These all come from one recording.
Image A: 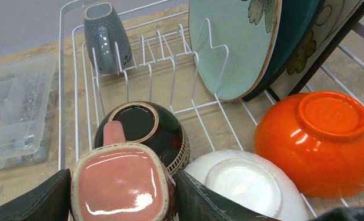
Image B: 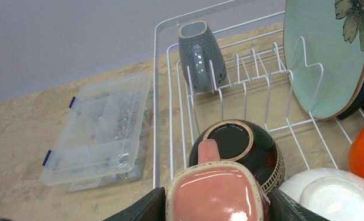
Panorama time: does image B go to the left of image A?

yes

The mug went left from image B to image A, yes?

yes

